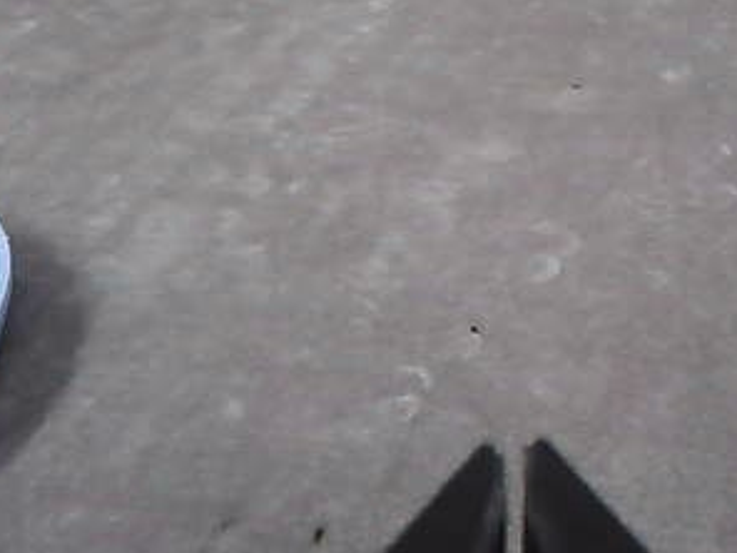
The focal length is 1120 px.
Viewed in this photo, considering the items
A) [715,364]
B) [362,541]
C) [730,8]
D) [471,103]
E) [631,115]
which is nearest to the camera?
[362,541]

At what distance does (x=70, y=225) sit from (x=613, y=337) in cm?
20.7

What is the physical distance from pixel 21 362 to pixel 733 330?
213 millimetres

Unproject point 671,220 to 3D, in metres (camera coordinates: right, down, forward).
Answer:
(0.101, -0.018, 0.366)

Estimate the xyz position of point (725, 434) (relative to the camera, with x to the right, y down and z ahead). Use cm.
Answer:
(9.2, 4.1, 28.4)

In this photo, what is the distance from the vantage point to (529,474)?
4.40 inches

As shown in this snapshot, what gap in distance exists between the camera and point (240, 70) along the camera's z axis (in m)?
0.517

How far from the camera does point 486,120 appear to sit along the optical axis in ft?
1.454

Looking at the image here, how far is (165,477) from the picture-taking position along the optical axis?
1.005ft

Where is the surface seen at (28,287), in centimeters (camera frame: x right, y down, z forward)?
(-11.2, 0.3, 39.3)

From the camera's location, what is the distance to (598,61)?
470 mm

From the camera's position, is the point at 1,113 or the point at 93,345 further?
the point at 1,113

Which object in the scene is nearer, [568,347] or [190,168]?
[568,347]

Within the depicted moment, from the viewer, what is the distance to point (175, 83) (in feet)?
1.685

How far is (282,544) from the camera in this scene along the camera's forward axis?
11.04 inches

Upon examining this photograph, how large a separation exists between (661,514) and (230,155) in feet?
0.800

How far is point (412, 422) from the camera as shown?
30.7 centimetres

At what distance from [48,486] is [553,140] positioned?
0.217 metres

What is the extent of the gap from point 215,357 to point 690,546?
6.00 inches

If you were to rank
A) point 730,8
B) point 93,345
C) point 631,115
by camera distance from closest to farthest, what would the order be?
1. point 93,345
2. point 631,115
3. point 730,8

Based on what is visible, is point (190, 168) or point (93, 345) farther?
point (190, 168)

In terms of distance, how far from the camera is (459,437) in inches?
11.74
